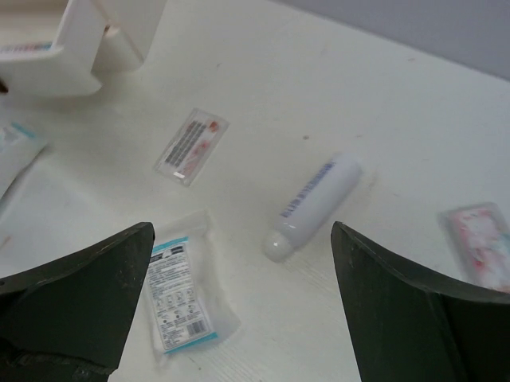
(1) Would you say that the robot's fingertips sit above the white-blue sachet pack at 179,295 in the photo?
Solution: yes
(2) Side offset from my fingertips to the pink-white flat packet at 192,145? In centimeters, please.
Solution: 9 left
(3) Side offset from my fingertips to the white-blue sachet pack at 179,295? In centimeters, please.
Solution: 8 left
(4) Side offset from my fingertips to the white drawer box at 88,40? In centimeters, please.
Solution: 24 left
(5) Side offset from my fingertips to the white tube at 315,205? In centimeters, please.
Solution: 8 right
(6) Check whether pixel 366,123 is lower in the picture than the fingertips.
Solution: no
